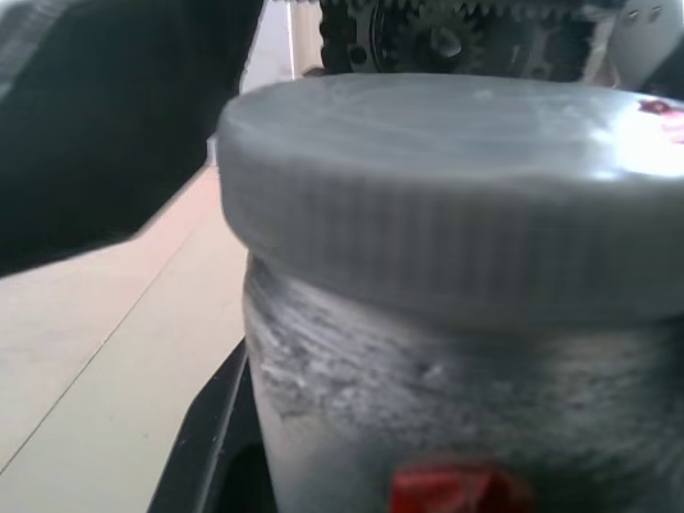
Compute the depth of the pale grey lid at column 494, row 204 in camera coordinates. Answer in centimetres. Roughly is fine. 5 cm
Checking: how far is pixel column 108, row 357 from my camera right now? Answer in centimetres. Roughly is fine. 37 cm
From the camera's point of view, is pixel column 552, row 308 or pixel column 92, row 361 farther away? Pixel column 92, row 361
camera to pixel column 104, row 412 distance pls
Answer in centimetres. Roughly is fine. 32 cm
Depth estimate for pixel column 164, row 266, please. Answer in centimetres. Roughly is fine. 49 cm
If I'm looking through this camera, how far away is pixel column 196, row 407? Answer in centimetres. Roughly is fine. 7 cm
